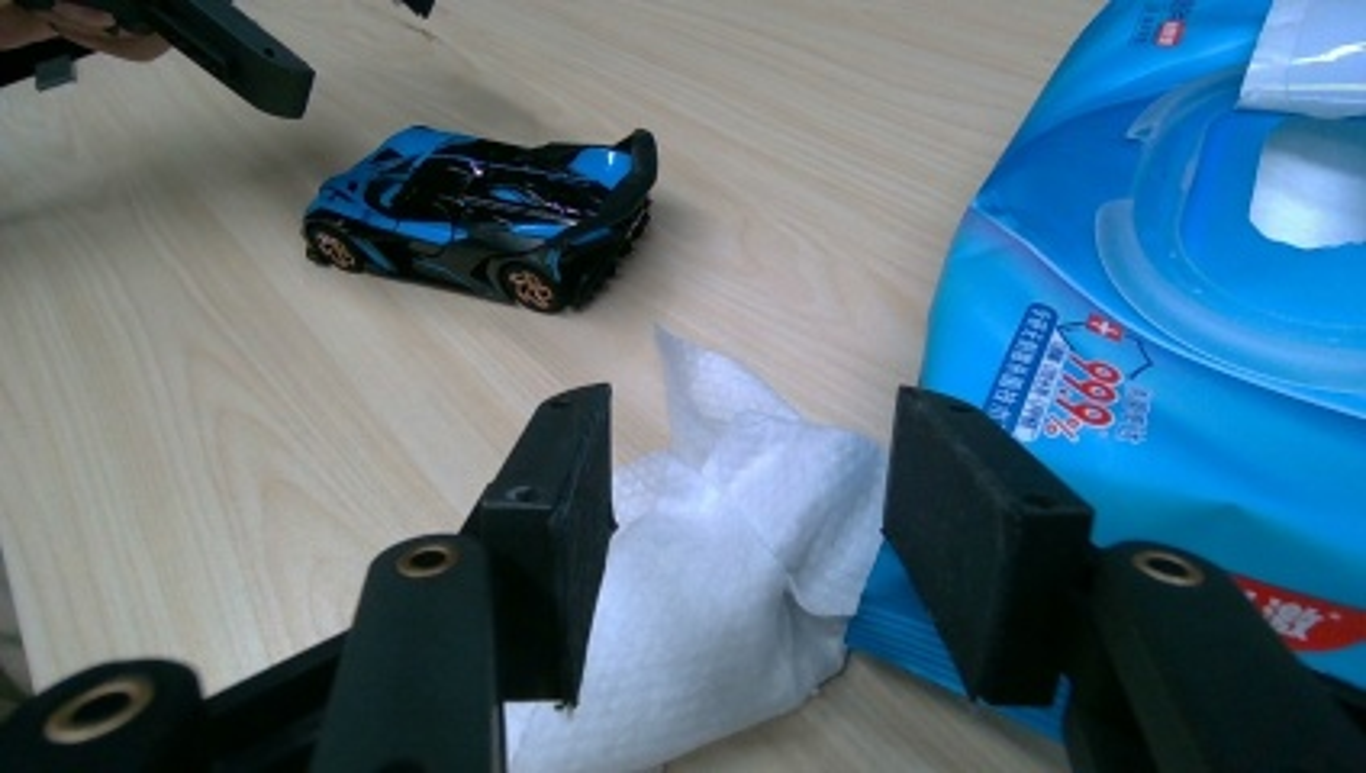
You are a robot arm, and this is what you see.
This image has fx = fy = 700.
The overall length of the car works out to 0.13 m.
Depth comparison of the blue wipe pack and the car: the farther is the car.
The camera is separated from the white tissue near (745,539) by 0.15 m.
